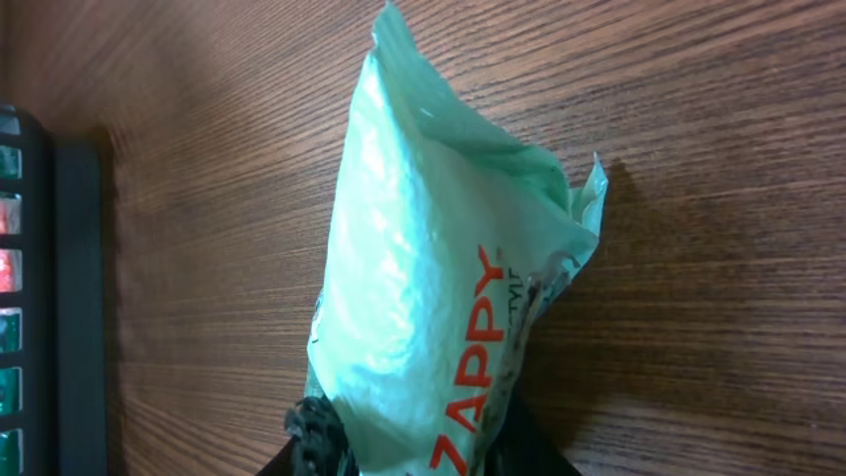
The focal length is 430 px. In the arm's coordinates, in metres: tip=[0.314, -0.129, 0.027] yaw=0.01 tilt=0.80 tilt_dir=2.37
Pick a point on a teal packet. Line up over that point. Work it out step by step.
Teal packet: pixel (465, 225)
Spot straight below the gripper: (493, 363)
Error right in the image: about 0.023 m (as if seen from straight overhead; perspective puts the point's pixel left of the landing spot)
Error up in the image: about 0.035 m
Image right, in the arm's axes = (cos(yaw), sin(yaw)) = (cos(0.01), sin(0.01)) = (1.000, 0.010)
Image up, in the arm's axes = (-sin(yaw), cos(yaw)) = (-0.010, 1.000)
Move = error right * image right + error up * image up = 0.023 * (1.000, 0.010) + 0.035 * (-0.010, 1.000) = (0.023, 0.035) m
Target = tip + move = (0.314, -0.129) + (0.023, 0.035) = (0.337, -0.094) m
Length of the move = sqrt(0.023^2 + 0.035^2) = 0.042 m
Lined up already (within 0.02 m)? 0.042 >= 0.02, so no
